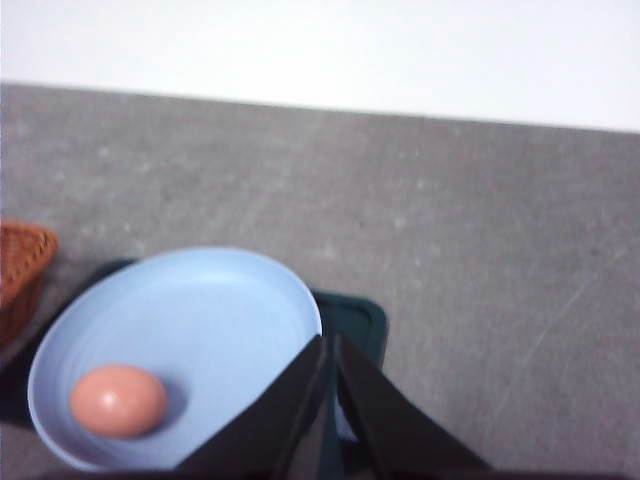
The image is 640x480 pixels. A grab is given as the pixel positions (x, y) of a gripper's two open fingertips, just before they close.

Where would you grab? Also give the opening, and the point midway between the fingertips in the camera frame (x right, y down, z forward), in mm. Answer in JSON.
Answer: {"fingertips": [[74, 439], [173, 382]], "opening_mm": 64, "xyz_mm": [-131, 111, 294]}

